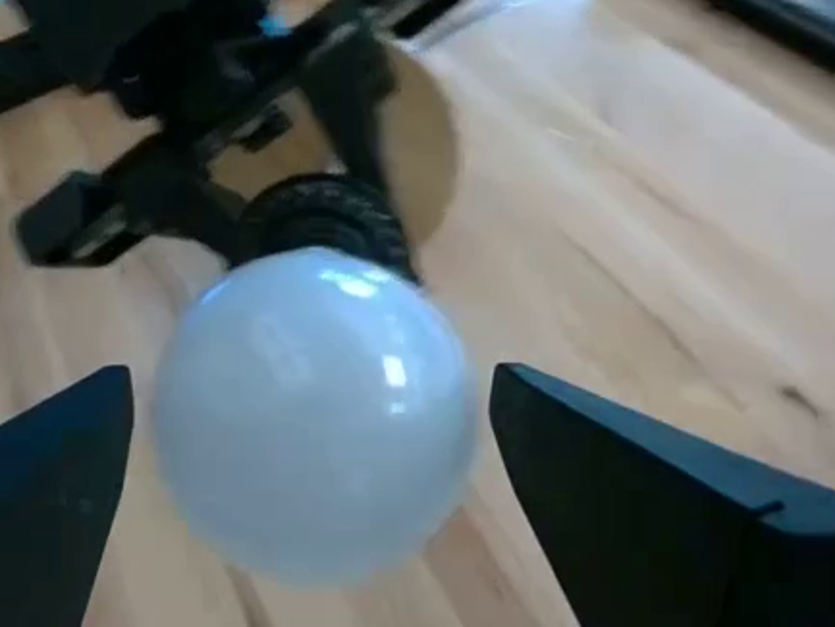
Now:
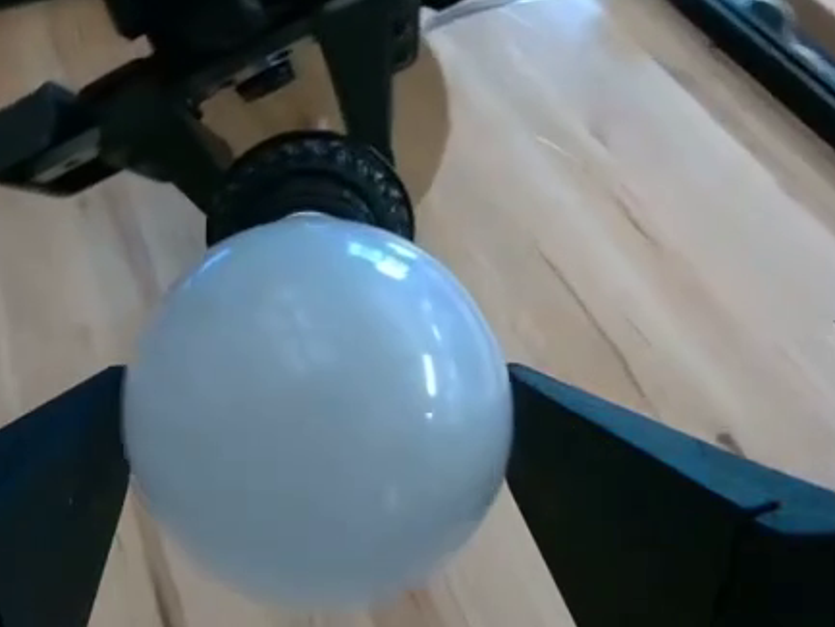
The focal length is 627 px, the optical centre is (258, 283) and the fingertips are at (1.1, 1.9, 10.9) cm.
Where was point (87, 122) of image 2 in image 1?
[111, 199]
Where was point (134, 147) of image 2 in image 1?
[156, 214]
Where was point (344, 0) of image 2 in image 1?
[317, 53]
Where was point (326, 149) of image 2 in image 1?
[316, 189]
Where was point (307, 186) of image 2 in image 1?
[305, 224]
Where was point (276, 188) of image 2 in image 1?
[279, 230]
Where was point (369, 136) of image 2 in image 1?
[361, 167]
